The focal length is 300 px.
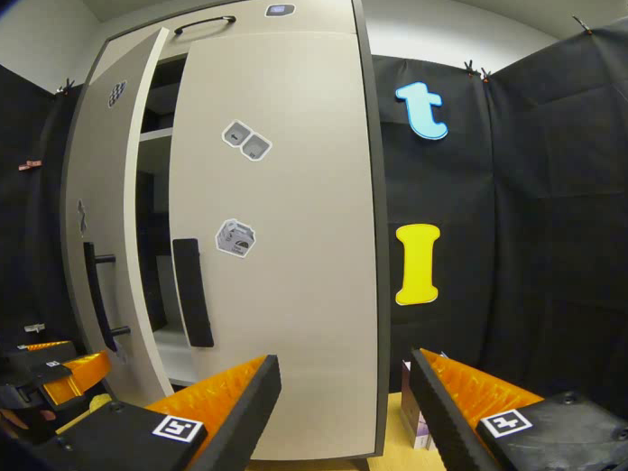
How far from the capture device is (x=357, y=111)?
13.57 inches

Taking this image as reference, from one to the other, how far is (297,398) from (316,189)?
1.077 ft

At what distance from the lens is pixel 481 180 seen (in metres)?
1.042

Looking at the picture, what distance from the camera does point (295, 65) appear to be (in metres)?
0.324

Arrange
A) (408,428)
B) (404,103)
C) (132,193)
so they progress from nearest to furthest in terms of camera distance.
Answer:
(132,193) → (408,428) → (404,103)

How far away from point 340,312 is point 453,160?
3.170ft

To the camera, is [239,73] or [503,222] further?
[503,222]

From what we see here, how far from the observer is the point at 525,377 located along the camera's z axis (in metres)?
0.807

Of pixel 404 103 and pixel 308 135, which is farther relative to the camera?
pixel 404 103

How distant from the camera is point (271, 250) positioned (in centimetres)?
33.4

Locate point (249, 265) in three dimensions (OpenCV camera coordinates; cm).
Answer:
(-7.5, 4.0, 33.0)

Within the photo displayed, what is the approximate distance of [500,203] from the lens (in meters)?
1.029

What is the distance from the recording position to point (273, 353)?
13.47 inches

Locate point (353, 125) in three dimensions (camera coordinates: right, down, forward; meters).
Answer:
(0.048, -0.159, 0.344)

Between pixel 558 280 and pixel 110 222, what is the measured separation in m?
1.148

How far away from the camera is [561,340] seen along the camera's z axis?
669 mm

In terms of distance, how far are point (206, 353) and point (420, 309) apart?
3.140 ft
